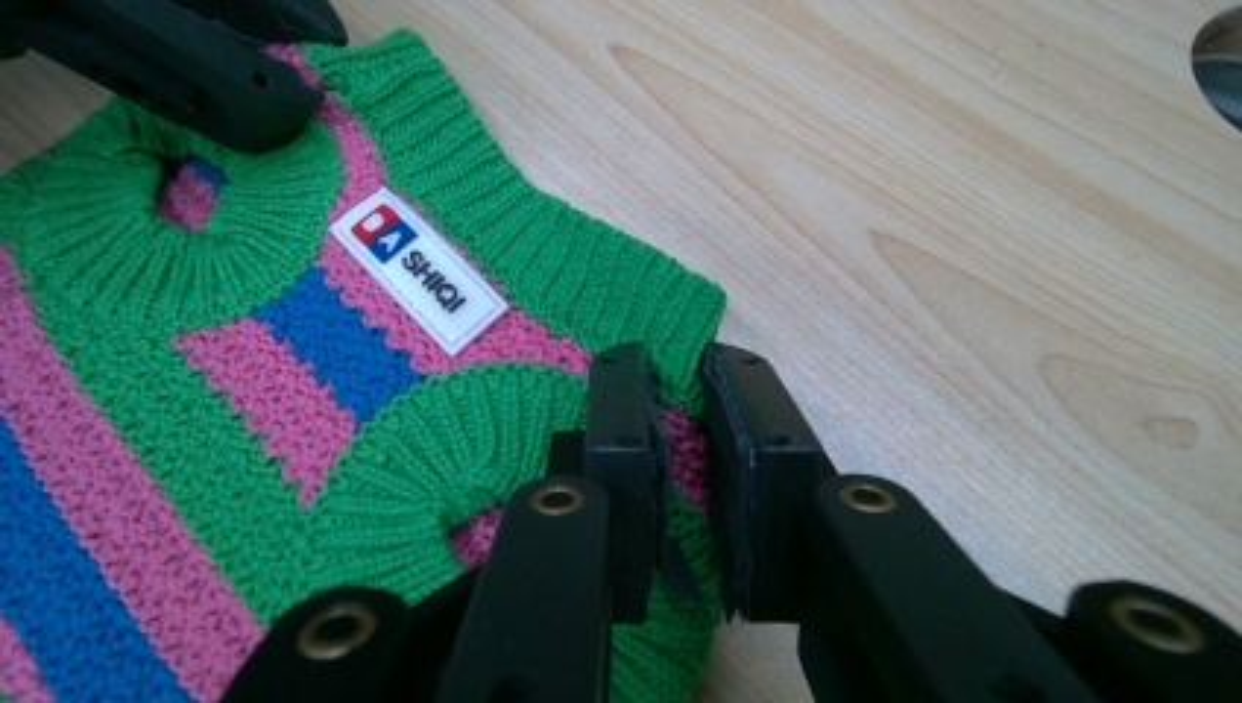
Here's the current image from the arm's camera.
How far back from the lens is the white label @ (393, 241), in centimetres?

about 11.0 centimetres

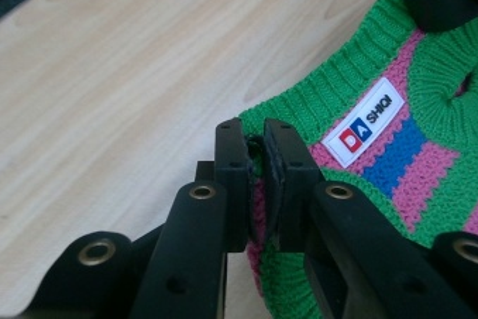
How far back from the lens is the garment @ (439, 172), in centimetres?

about 12.1 centimetres

